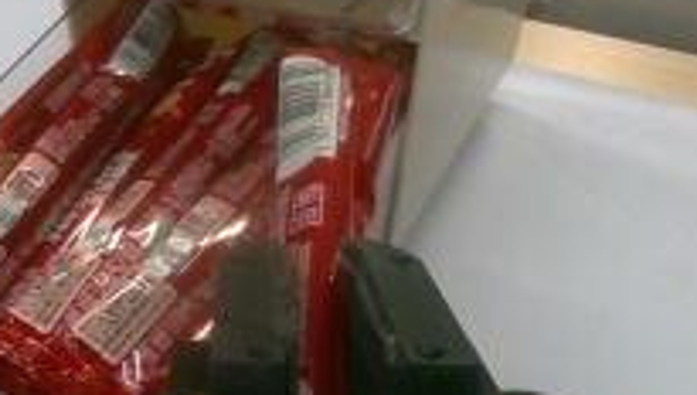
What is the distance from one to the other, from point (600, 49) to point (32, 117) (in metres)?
0.339

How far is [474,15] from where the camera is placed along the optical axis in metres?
0.244

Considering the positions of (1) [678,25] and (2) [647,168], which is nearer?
(2) [647,168]

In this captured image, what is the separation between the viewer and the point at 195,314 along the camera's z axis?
181 mm

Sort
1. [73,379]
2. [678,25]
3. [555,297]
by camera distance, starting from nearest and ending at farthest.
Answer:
[73,379] < [555,297] < [678,25]

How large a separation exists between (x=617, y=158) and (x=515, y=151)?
1.70 inches

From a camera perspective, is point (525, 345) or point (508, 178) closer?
point (525, 345)

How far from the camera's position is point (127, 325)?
0.178 m

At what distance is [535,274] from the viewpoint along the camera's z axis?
0.282m

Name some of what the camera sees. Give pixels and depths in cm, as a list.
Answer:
- packed sachets (103, 240): 19.6 cm

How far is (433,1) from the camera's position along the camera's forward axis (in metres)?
0.193

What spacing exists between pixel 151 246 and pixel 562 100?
0.246m

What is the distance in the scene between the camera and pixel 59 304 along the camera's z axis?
0.182 metres

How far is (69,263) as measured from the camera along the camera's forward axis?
0.191 m

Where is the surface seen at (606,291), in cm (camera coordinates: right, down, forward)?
(9.2, 3.4, 27.9)

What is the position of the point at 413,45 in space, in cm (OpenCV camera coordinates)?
(1.6, -3.9, 20.0)

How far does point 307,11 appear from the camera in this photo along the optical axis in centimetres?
20.4

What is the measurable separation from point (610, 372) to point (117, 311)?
16.2 cm
